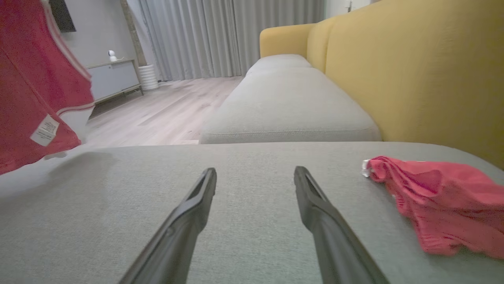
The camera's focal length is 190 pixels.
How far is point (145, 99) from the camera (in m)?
2.608
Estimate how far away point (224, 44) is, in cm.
334.9
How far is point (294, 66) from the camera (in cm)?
151.0
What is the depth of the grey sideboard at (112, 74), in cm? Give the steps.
Real size ~ 35.1 cm
Edge pixels: (110, 63), (117, 93)
Apparent size = sqrt((117 - 110)**2 + (93 - 63)**2) = 31 px
Depth = focal length * real size / apparent size = 190 * 35.1 / 31 = 215.1 cm
